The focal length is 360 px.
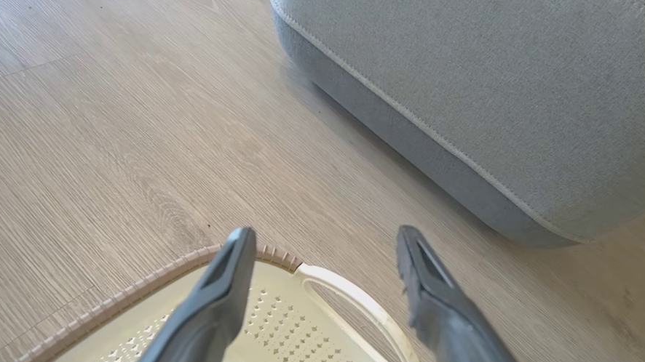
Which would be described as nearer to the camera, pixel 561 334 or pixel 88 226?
pixel 88 226

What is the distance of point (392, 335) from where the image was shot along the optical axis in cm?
22.4

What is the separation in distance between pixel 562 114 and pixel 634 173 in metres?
0.092

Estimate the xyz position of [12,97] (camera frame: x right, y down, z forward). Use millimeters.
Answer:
(-378, -103, 439)

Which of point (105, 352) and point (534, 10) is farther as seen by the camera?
point (534, 10)

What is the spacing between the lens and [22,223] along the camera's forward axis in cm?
36.1

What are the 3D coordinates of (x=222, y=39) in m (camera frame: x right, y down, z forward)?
(-0.172, -0.244, 0.625)

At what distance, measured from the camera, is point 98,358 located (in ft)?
0.695

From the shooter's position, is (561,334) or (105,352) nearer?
(105,352)

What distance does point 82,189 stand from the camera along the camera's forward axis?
40.0cm

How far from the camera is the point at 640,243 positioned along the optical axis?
2.148ft

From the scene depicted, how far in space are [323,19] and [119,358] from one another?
0.423 metres

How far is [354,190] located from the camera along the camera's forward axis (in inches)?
20.34

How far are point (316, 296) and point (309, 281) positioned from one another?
14 millimetres

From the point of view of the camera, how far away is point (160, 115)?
490 mm

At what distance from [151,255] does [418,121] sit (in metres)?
0.350

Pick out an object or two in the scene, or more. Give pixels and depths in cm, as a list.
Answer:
- wooden floor [57,124]: 43.6 cm
- grey seat [515,73]: 35.8 cm
- basket [271,256]: 25.0 cm

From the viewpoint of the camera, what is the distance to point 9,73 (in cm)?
45.7
